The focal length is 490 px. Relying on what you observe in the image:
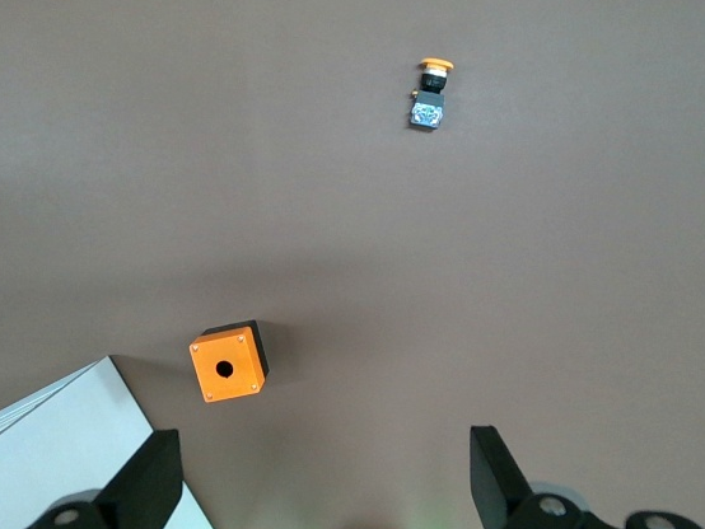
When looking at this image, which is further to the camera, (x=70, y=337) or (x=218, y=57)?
(x=70, y=337)

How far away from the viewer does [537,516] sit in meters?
0.102

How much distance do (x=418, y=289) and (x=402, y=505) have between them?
319mm

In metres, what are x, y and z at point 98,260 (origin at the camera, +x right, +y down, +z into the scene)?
(-0.334, -0.006, 0.649)

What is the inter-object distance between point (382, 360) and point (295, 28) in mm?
434

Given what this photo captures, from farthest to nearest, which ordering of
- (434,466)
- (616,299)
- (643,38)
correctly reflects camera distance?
(434,466) > (616,299) > (643,38)

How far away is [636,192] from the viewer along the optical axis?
2.006ft

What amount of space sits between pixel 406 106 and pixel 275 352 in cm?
36.3

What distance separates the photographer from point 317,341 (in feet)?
2.171

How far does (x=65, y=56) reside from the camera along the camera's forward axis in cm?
60.2

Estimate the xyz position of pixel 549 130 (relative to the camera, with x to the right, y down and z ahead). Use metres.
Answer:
(0.243, -0.166, 0.601)

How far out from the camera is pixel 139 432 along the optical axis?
65.7 cm

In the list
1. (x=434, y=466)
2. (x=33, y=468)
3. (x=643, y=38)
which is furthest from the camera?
(x=434, y=466)

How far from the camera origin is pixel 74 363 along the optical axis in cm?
67.6

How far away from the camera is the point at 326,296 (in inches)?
25.58

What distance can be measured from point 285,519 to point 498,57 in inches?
27.10

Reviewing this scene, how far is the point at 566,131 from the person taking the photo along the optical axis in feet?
1.969

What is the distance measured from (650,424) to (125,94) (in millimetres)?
818

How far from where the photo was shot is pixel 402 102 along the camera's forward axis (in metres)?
0.600

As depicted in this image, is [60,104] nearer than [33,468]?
No

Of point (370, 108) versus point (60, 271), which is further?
point (60, 271)

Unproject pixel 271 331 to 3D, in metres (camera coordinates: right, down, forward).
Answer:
(-0.108, 0.089, 0.661)

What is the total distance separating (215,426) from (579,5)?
71.4cm
